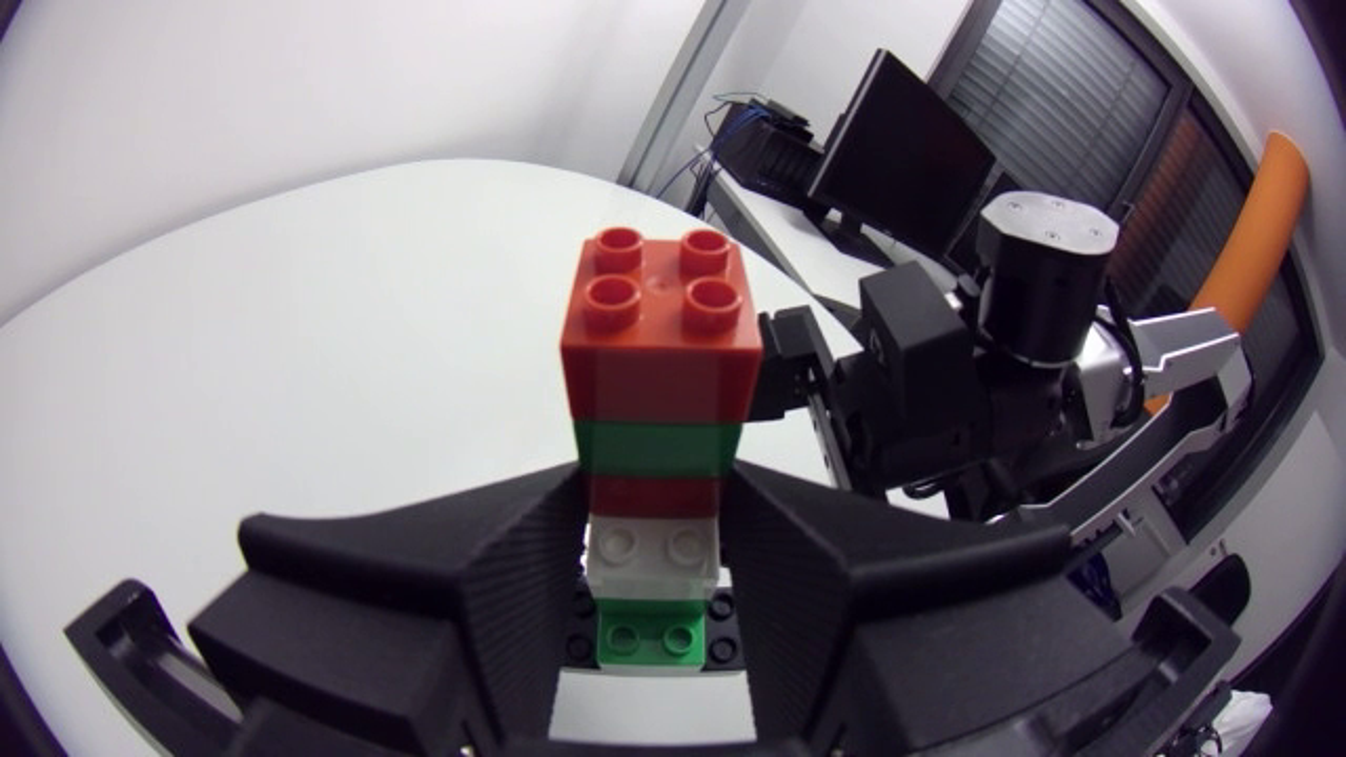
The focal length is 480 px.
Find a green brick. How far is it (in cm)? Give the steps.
Pixel: (676, 451)
Endpoints: (578, 447), (734, 452)
Size in pixels = √((734 - 578)² + (452 - 447)²) = 156 px
Physical size ≈ 3.1 cm
Distance from the camera = focal length × physical size / size in pixels = 480 × 3.1 / 156 = 9.5 cm
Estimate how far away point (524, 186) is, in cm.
73.3
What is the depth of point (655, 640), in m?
0.118
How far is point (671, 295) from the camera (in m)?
0.084
